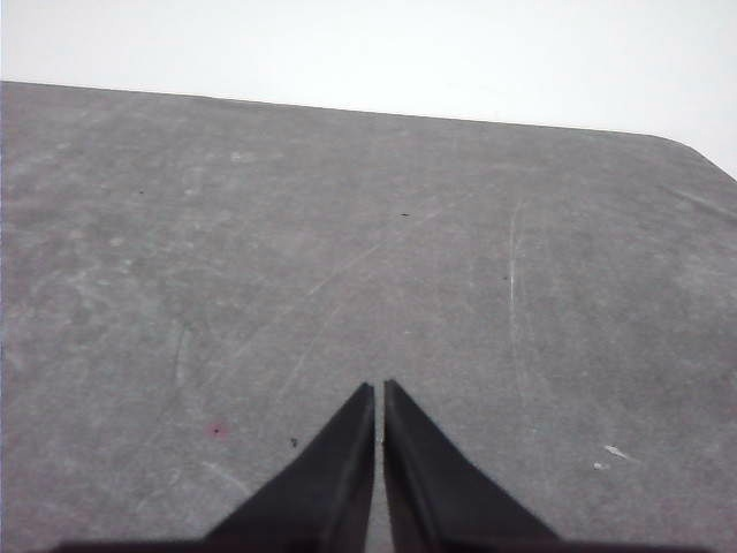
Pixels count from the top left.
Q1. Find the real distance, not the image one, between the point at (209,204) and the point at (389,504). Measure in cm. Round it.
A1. 38 cm

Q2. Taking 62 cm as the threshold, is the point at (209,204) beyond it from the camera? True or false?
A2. false

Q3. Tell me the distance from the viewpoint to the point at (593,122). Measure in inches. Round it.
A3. 27 in

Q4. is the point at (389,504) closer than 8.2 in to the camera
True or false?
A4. true

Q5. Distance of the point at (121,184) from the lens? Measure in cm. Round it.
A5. 46 cm

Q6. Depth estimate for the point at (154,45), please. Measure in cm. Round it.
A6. 66 cm

